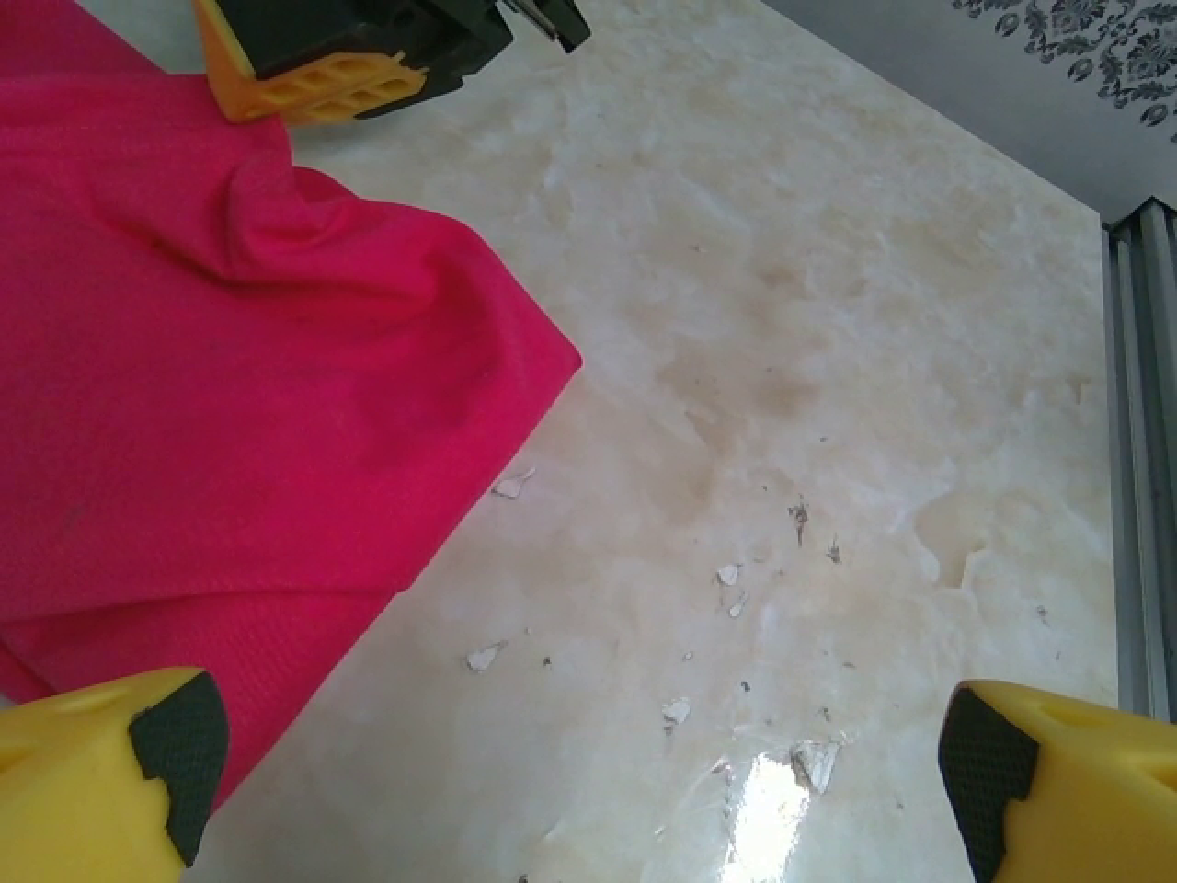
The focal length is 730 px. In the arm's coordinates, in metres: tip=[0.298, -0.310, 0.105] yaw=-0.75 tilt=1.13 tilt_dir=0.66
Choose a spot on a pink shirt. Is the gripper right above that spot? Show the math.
Pink shirt: at (203, 405)
Going straight down, the gripper lands at: (450, 826)
Error right in the image ≈ -0.076 m
Error up in the image ≈ 0.085 m
Image right, in the arm's axes = (cos(yaw), sin(yaw)) = (cos(-0.75), sin(-0.75)) = (0.732, -0.682)
Image up, in the arm's axes = (-sin(yaw), cos(yaw)) = (0.682, 0.732)
Move = error right × image right + error up × image up = -0.076 × (0.732, -0.682) + 0.085 × (0.682, 0.732) = (0.002, 0.114) m
Target = tip + move = (0.298, -0.310) + (0.002, 0.114) = (0.300, -0.196) m
Length of the move = √(0.002² + 0.114²) = 0.114 m
Lined up (within 0.02 m)? 0.114 ≥ 0.02, so no
